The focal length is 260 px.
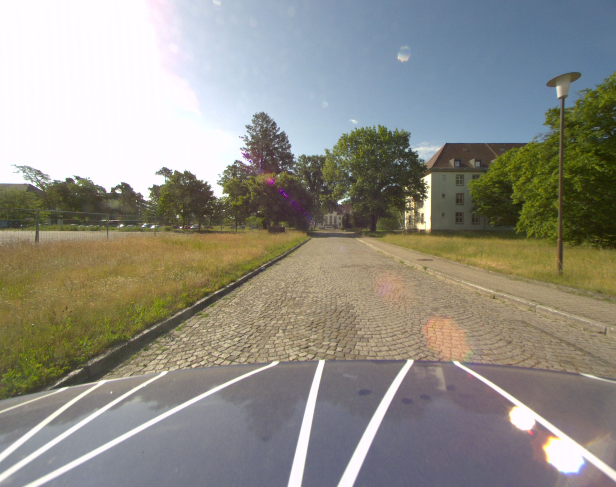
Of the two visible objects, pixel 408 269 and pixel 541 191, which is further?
pixel 541 191

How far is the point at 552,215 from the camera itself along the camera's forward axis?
15.6 metres

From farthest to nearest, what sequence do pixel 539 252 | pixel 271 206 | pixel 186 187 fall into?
1. pixel 186 187
2. pixel 271 206
3. pixel 539 252

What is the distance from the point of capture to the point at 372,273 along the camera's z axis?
9190 millimetres

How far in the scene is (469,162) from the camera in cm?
4689

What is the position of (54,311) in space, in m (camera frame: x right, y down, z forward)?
(-3.99, 1.05, 4.44)

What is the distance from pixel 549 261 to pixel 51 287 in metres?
15.2

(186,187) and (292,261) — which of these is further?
(186,187)

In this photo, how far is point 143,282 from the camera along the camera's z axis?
6.48 metres

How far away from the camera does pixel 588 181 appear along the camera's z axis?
12.0 meters

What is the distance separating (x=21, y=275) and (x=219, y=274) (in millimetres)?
4077

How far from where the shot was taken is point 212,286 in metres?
6.76

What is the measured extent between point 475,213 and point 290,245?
1358 inches

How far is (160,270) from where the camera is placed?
24.9 ft

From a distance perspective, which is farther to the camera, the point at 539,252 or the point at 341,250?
the point at 341,250

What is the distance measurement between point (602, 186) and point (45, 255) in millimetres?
23178

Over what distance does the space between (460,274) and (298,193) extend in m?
39.4

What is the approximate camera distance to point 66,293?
5.21 metres

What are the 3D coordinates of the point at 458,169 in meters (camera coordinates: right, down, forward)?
(27.56, -13.44, 45.55)

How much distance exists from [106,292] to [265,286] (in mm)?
3625

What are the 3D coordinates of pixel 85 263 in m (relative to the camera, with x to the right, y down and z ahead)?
(-6.23, 0.54, 7.80)

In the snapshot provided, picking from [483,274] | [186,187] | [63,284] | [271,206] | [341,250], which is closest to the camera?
[63,284]

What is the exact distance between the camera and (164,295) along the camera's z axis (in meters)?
5.47
